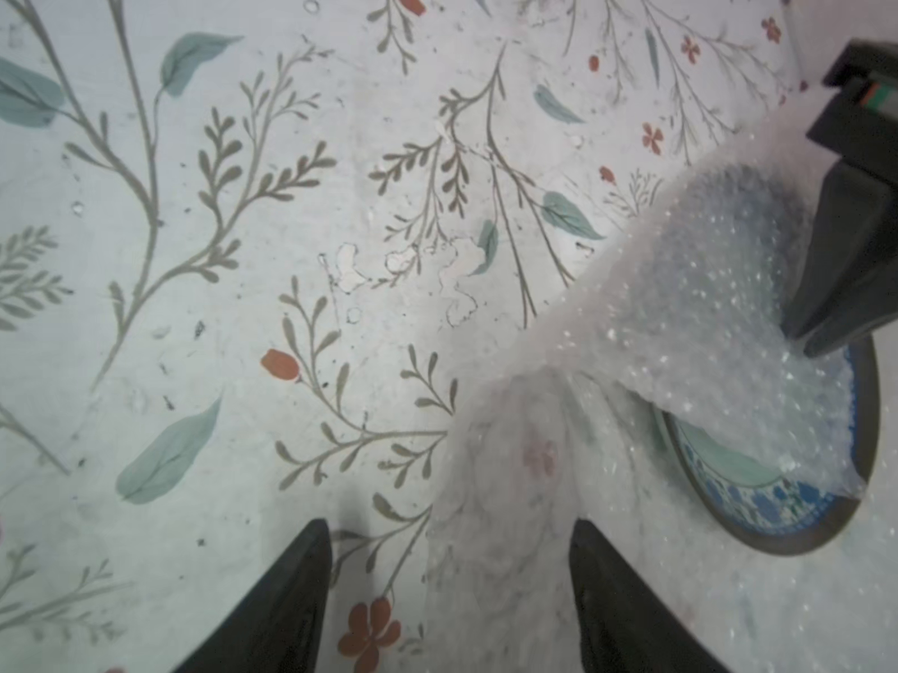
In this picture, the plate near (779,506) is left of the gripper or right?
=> right
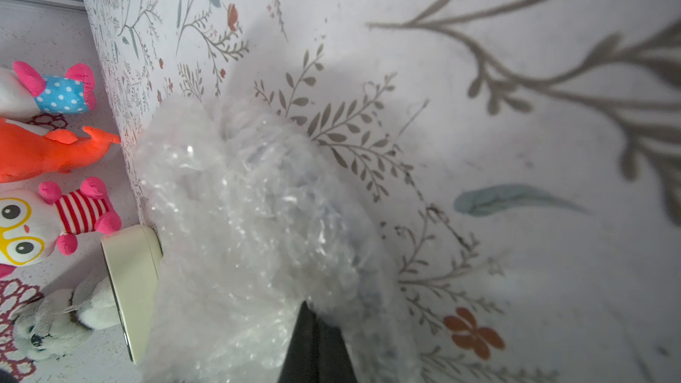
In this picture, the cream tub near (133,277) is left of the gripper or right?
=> left
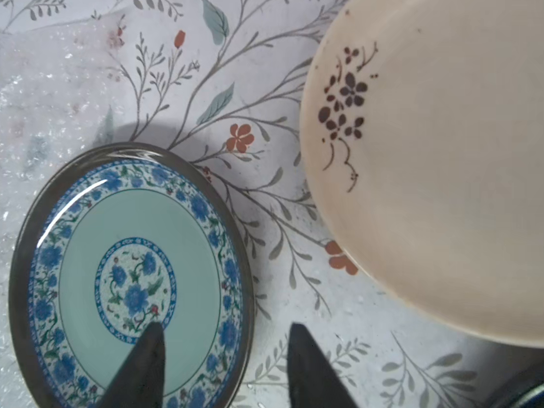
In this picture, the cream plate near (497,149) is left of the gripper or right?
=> right
